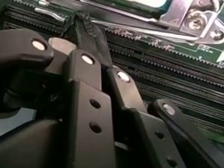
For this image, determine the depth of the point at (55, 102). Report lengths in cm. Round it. About 11cm from the camera.
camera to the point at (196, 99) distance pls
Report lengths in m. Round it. It's about 0.18m away.
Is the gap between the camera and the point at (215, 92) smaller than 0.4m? Yes.
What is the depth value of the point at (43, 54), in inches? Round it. It's about 4in away.
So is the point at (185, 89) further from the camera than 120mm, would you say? Yes.
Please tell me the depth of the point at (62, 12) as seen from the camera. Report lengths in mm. The camera is 156mm from the point at (62, 12).
